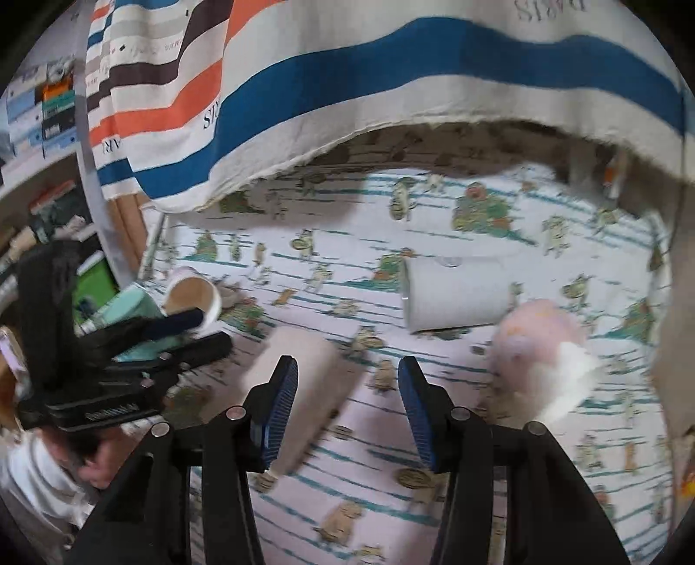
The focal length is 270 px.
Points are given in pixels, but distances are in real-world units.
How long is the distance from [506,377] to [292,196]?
35.4 centimetres

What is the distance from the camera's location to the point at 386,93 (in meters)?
0.221

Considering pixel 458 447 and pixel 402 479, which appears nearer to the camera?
pixel 458 447

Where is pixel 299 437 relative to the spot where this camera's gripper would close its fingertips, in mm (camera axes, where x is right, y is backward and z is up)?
(-38, -51, -73)

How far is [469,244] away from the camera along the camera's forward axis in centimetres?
29.8

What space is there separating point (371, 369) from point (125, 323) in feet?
0.767

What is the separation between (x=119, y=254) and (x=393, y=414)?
1545 mm

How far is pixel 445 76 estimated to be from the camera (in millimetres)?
162

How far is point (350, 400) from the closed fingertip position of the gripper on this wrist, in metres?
0.116

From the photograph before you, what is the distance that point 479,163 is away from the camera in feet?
0.999

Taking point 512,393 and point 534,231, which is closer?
point 512,393

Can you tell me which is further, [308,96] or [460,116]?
[308,96]

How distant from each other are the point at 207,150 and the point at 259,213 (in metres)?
0.142

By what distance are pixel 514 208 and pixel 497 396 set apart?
0.206 metres

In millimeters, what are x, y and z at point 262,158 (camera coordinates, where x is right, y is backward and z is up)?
(-90, -246, 142)

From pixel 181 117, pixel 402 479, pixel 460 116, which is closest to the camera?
pixel 402 479

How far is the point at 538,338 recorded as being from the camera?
0.166m

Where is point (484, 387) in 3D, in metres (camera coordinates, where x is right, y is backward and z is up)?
(0.129, -0.217, -0.088)

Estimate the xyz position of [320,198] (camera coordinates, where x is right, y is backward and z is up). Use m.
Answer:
(-0.037, -0.355, 0.131)

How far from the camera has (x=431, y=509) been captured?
136 mm

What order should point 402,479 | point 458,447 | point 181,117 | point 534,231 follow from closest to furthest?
point 458,447, point 402,479, point 534,231, point 181,117

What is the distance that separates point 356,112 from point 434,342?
0.872 feet

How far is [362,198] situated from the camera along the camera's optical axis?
13.01 inches

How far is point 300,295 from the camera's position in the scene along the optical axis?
1.224 ft

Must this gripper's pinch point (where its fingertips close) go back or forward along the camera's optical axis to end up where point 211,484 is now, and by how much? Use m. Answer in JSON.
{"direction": "back", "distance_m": 0.082}

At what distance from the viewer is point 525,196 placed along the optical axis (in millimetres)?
241

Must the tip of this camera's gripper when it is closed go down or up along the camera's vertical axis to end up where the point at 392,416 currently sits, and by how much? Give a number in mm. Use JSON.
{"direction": "down", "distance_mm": 69}
